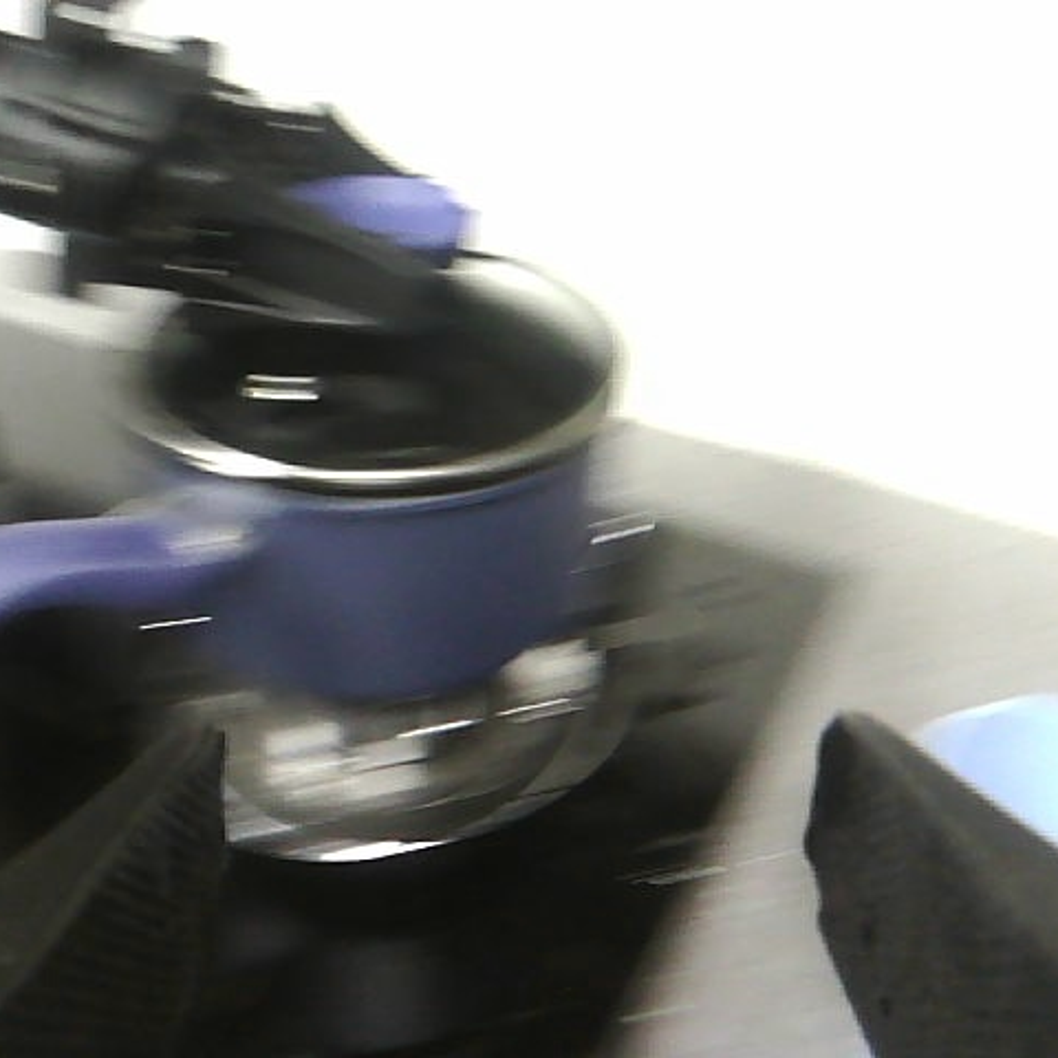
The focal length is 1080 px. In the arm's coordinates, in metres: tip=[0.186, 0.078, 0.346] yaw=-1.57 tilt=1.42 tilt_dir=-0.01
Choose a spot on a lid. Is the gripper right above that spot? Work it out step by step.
Lid: pixel (245, 391)
Spot straight below the gripper: below the picture
Offset right in the picture: about -0.080 m
Offset up in the picture: about 0.215 m
Picture right, in the arm's axes = (cos(yaw), sin(yaw)) = (cos(-1.57), sin(-1.57)) = (0.001, -1.000)
Picture up, in the arm's axes = (-sin(yaw), cos(yaw)) = (1.000, 0.001)
Move = offset right * picture right + offset up * picture up = -0.080 * (0.001, -1.000) + 0.215 * (1.000, 0.001) = (0.215, 0.080) m
Goal = tip + move = (0.186, 0.078) + (0.215, 0.080) = (0.401, 0.158) m
Distance to move = sqrt(0.215^2 + 0.080^2) = 0.229 m
Lined up (within 0.02 m)? 0.229 >= 0.02, so no
